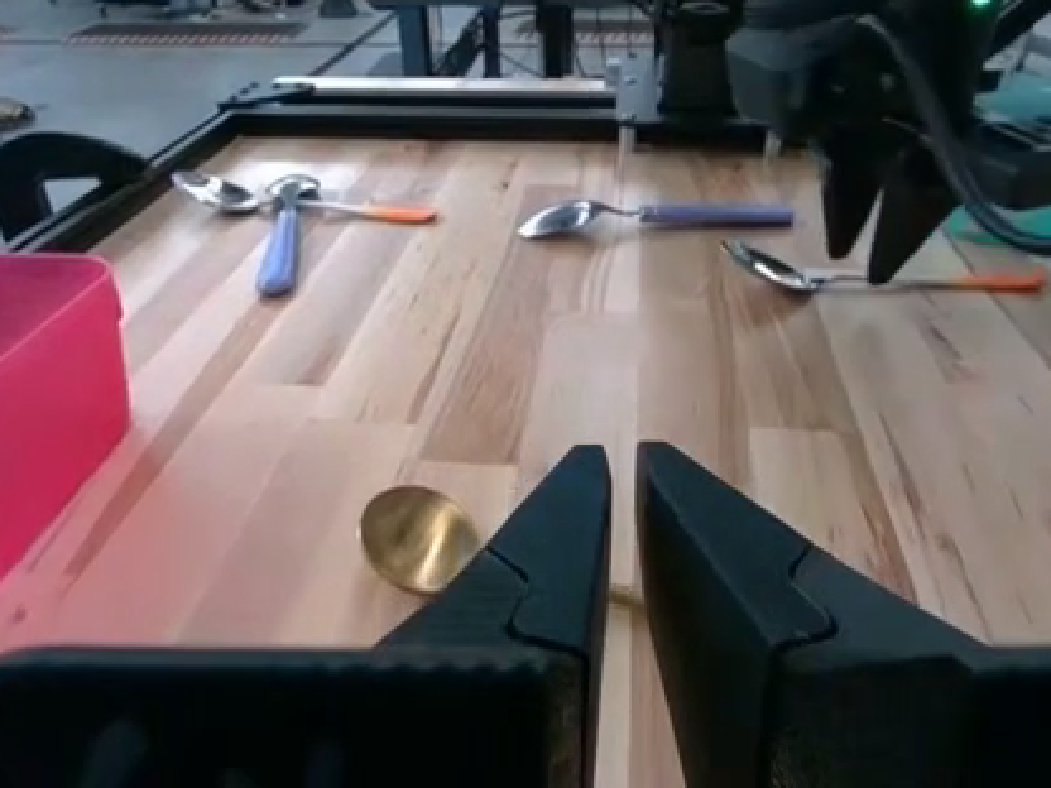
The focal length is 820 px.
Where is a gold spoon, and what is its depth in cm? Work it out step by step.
Position in the image: (415, 526)
Opposite edges: (380, 575), (449, 498)
Apparent span = √((449 - 380)² + (575 - 498)²) = 103 px
Actual span ≈ 3.2 cm
Depth = focal length · actual span / apparent span = 820 · 3.2 / 103 = 25.5 cm
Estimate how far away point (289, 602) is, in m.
0.248
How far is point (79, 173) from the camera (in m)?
0.506
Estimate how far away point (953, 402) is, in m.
0.331
